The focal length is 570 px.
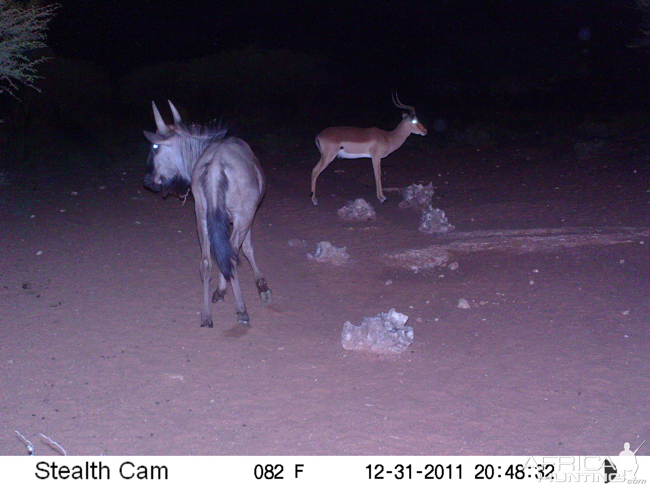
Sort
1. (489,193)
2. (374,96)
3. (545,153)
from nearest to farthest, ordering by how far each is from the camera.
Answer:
(489,193) < (545,153) < (374,96)

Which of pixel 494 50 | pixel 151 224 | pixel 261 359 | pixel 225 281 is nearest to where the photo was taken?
pixel 261 359

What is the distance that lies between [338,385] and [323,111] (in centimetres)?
1724

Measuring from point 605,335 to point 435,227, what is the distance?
12.1 feet

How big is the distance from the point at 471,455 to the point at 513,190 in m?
7.81

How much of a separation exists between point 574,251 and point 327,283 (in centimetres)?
334

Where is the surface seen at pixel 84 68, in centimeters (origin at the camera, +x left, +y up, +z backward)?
(951, 692, -2234)

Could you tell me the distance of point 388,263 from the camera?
7.47 metres

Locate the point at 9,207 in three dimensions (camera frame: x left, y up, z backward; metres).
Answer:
(5.15, 0.59, -9.25)

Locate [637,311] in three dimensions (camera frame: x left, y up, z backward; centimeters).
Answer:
(-315, -68, -571)

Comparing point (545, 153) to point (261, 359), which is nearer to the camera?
point (261, 359)

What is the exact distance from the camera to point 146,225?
348 inches

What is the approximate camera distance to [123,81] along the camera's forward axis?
22.5 meters

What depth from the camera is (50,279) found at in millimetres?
6547

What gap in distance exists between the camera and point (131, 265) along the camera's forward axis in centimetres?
715

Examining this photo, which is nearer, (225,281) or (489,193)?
(225,281)

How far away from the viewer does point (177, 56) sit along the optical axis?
23.0 metres

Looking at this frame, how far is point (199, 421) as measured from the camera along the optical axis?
410 centimetres

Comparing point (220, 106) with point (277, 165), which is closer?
point (277, 165)

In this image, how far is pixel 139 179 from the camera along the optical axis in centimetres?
1156

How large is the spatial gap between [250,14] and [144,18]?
6611 millimetres

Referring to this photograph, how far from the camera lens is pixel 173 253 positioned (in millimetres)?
7656

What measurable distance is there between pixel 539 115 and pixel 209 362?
16.2 meters
